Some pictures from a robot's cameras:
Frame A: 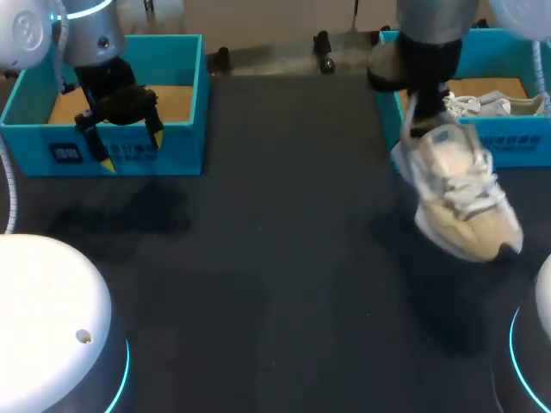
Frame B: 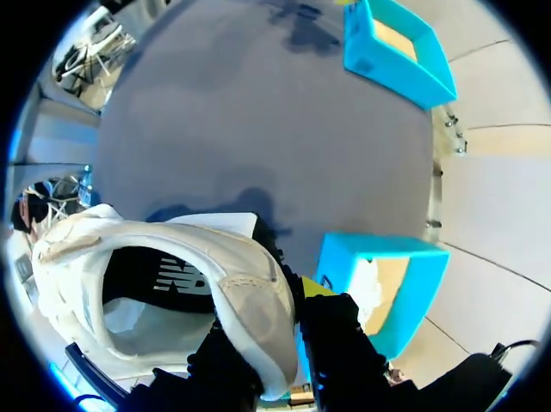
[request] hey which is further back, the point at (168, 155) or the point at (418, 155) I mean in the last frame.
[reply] The point at (418, 155).
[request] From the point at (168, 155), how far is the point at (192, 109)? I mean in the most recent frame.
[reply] Roughly 108 millimeters.
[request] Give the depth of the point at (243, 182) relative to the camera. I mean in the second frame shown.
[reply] Roughly 341 millimeters.
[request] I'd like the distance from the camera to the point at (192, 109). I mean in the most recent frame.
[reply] Roughly 298 millimeters.
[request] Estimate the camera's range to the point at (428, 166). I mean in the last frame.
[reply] Roughly 408 millimeters.
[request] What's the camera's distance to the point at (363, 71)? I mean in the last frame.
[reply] Roughly 316 millimeters.
